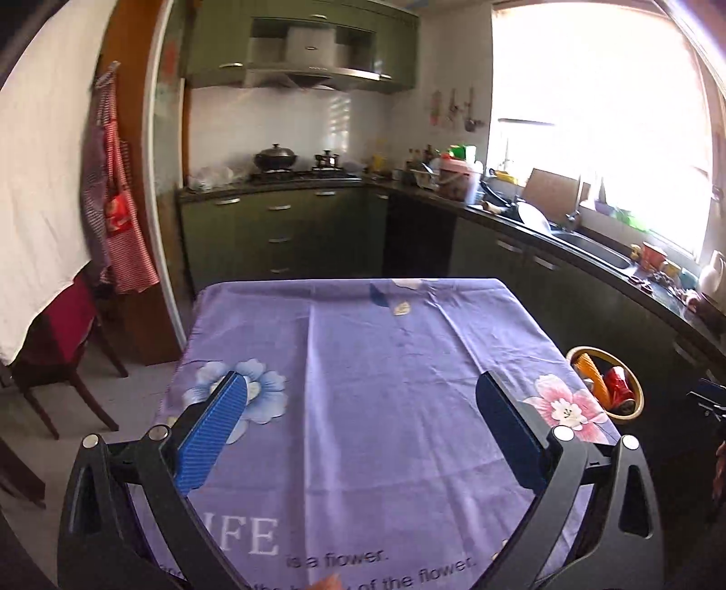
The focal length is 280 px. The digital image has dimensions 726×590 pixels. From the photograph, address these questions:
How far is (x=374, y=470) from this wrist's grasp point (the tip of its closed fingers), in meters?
0.174

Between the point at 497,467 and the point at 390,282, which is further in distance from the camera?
the point at 390,282

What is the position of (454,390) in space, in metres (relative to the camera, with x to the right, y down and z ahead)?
(0.123, 0.122, 0.338)

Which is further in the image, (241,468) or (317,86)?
(317,86)

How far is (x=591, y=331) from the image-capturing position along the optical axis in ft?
2.240

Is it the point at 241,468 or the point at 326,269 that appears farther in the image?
the point at 326,269

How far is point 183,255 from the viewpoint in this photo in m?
1.526

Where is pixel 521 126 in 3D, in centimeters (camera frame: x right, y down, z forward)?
(99.6, -105.6, 127.2)

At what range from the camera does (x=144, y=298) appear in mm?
1022

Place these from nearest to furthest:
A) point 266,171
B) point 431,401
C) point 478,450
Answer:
point 478,450
point 431,401
point 266,171

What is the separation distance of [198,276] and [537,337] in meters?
1.849

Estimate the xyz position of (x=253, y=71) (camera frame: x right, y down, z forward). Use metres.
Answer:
(-0.675, -1.434, 1.236)

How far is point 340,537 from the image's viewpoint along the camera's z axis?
172mm

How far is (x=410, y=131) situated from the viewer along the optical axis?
199.6 centimetres

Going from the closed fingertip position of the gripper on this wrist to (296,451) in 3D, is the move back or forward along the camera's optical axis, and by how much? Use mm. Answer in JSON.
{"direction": "forward", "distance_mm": 120}

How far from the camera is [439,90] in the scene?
1636mm

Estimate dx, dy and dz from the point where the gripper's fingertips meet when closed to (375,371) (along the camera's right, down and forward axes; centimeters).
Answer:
(2.1, 6.5, 23.5)

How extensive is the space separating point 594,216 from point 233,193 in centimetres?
201.0

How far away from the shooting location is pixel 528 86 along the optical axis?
1.090m

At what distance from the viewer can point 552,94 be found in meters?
0.984

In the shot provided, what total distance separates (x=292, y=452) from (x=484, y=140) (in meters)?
1.915

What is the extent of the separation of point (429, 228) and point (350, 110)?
1469 millimetres

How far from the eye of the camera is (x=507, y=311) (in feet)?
1.666

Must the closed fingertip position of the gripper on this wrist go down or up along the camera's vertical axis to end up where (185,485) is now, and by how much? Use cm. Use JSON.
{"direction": "down", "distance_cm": 1.9}

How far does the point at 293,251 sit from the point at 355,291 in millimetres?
1428

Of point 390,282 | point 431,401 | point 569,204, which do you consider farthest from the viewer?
point 569,204

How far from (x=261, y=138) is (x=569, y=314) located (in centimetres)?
224.4
